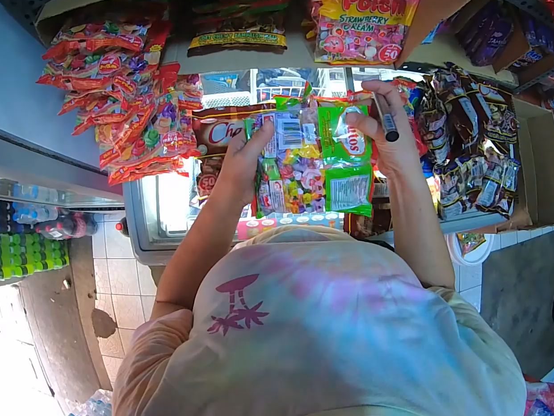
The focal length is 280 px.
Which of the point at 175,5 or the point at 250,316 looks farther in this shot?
the point at 175,5

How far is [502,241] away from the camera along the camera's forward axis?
1.365 m

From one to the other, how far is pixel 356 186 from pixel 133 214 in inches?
17.13

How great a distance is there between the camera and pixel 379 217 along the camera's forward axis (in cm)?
50.0

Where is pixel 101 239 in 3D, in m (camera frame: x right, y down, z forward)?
(-0.967, 0.183, 1.280)

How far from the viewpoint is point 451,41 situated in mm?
435

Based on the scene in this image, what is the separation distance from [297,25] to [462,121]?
1.115ft

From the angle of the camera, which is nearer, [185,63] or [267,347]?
[267,347]

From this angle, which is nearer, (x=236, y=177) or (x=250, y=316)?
(x=250, y=316)

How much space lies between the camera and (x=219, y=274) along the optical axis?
28.2 centimetres

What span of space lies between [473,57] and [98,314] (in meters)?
1.925

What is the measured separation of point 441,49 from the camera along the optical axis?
0.434 metres

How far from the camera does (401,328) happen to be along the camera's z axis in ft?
0.663

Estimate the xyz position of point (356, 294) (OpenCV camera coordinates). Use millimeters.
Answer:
(73, 82, 242)

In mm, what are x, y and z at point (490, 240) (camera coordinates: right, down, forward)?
(1008, 172, 1015)

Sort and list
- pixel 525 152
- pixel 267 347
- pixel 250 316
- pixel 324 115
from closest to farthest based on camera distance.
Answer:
pixel 267 347
pixel 250 316
pixel 324 115
pixel 525 152

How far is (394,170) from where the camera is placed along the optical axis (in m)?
0.322

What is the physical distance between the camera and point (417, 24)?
1.077ft

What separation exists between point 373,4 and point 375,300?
39.6 centimetres

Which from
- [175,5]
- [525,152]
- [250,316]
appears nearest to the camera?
[250,316]

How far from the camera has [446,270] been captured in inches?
13.02

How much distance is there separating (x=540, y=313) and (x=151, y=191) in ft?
8.764

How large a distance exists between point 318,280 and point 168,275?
0.222 meters
